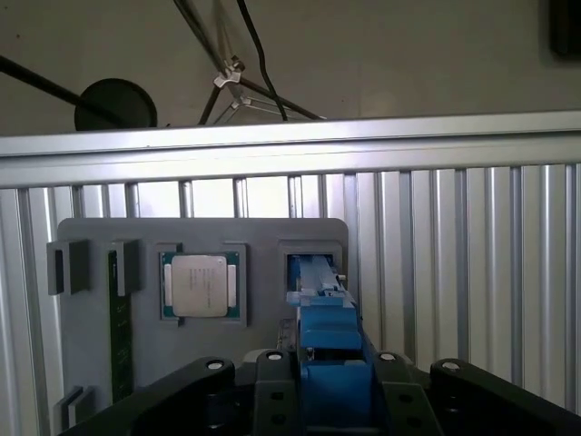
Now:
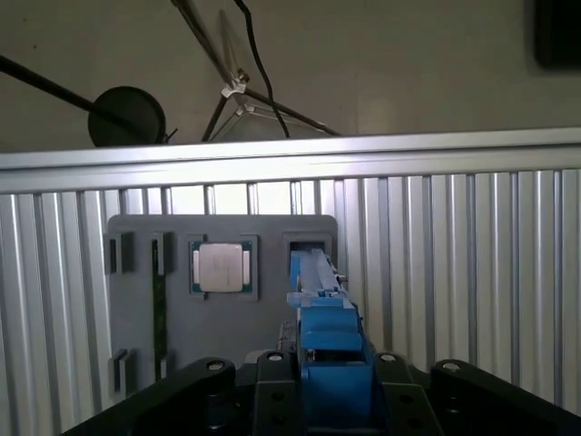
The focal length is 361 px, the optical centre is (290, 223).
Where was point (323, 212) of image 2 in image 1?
[330, 215]
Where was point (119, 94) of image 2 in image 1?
[109, 88]
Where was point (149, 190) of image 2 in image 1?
[110, 187]
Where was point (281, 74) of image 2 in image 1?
[280, 65]
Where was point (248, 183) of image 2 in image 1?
[235, 179]
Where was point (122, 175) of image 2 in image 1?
[77, 168]
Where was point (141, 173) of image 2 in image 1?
[101, 166]
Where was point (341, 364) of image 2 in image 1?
on the gripper
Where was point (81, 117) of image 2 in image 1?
[67, 112]
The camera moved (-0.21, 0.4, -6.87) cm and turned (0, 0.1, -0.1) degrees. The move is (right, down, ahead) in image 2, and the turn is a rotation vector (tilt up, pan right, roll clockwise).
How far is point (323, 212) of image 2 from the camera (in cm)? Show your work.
Match in image 1: (330, 215)
Lens distortion: small
With the camera's turn undone = (330, 215) rotated by (0, -0.1, 0.1) degrees = (329, 215)
Parallax in x = 329 - 323 = 6 px, too small to triangulate
Depth ≈ 33.5 cm
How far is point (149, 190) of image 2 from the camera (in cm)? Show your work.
Match in image 1: (110, 187)
Lens distortion: small
With the camera's turn undone = (110, 187) rotated by (0, -0.1, 0.1) degrees = (109, 187)
Parallax in x = 109 - 149 = -40 px
Pixels from centre = 109 - 290 = -181 px
Depth = (focal length × move right - pixels from centre × move ahead) / parallax = (361 × (-0.21) - (-181) × (-6.87)) / (-40) = (-75.81 - 1243.47) / (-40) = -1319.28 / (-40) = 33.0 cm
